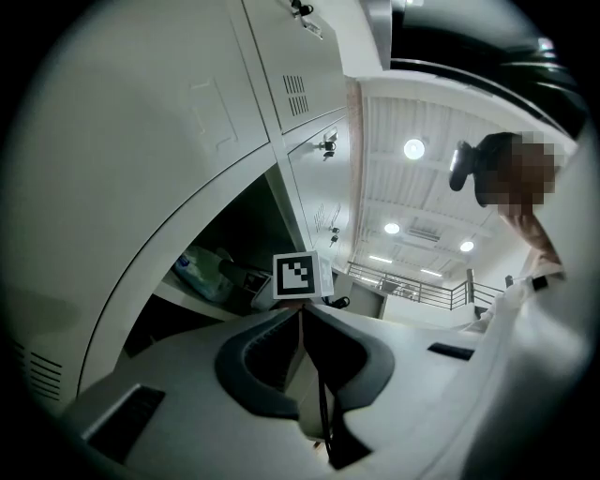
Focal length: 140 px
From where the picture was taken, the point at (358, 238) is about 558.4 cm away.
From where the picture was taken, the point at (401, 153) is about 290.8 cm away.
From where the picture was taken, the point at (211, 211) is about 12.5 cm away.
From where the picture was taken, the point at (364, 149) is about 327.4 cm away.
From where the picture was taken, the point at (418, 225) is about 402.0 cm away.
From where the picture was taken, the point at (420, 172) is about 294.3 cm away.
